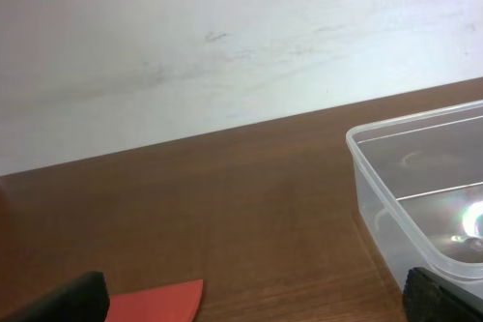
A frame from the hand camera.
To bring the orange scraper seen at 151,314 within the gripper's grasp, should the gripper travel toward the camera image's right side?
No.
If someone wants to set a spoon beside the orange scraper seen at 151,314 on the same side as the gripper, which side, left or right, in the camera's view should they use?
Right.
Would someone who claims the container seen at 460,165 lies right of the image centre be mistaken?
No.
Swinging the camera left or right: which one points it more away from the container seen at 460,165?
Left.
